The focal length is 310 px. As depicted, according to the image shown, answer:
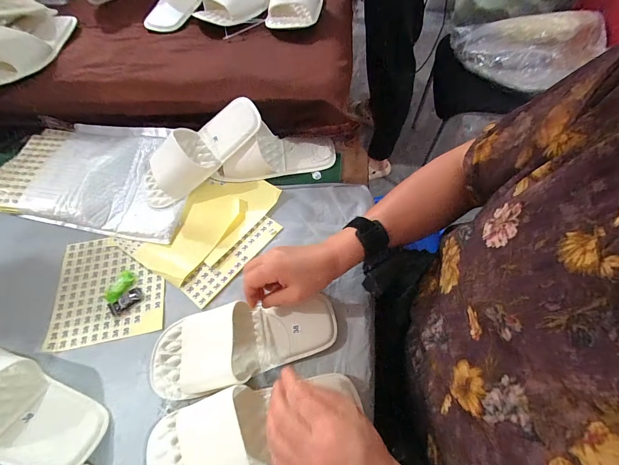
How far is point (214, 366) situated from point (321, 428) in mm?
156

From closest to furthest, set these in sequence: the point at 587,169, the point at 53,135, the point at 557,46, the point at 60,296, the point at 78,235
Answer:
the point at 587,169
the point at 60,296
the point at 78,235
the point at 53,135
the point at 557,46

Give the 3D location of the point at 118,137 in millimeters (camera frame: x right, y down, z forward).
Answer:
(-351, -174, 573)

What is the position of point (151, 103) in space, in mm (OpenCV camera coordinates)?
(-278, -227, 547)

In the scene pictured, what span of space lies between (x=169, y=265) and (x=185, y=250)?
1.22 inches

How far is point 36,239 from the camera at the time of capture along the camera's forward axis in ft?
1.681

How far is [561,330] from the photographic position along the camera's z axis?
20.1 cm

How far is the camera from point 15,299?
1.528 feet

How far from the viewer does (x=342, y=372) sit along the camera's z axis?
38.6cm

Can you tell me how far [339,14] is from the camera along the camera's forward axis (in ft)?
2.108

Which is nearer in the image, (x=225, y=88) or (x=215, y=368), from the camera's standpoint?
(x=215, y=368)

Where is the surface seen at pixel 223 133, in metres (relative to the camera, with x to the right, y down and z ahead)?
(-0.143, -0.163, 0.514)

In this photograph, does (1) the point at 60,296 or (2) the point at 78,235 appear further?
(2) the point at 78,235

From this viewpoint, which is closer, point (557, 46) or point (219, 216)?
point (219, 216)

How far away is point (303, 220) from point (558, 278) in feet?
1.120

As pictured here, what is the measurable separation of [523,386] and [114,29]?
0.882 meters

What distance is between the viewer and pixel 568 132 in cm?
24.2

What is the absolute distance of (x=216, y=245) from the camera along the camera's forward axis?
48.7 cm

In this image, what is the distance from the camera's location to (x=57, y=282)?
47.5 cm

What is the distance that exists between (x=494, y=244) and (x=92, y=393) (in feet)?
1.598

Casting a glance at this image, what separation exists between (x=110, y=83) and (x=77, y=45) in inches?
5.67

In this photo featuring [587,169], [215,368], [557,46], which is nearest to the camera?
[587,169]

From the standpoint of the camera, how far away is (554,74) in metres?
0.911
